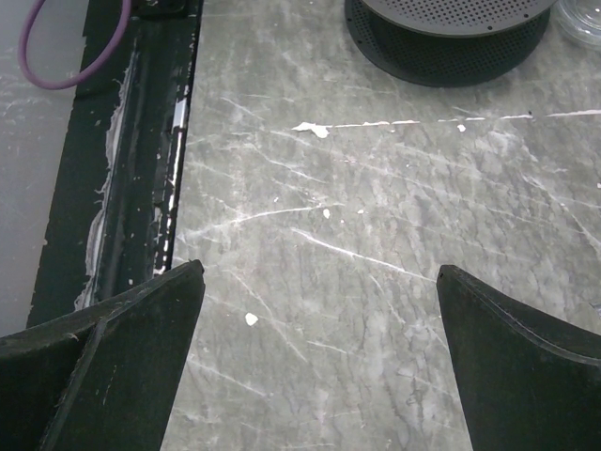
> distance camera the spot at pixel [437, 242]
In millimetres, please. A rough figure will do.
324 mm
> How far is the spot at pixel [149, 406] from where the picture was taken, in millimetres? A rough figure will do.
113 mm
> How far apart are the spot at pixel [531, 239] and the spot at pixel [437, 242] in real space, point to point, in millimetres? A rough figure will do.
75 mm
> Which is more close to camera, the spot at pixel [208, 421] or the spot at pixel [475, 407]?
the spot at pixel [475, 407]
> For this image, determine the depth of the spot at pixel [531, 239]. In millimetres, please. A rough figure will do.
312 mm
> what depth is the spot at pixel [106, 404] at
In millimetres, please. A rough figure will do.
93 mm
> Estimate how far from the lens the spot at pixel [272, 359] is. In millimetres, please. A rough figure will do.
320 mm
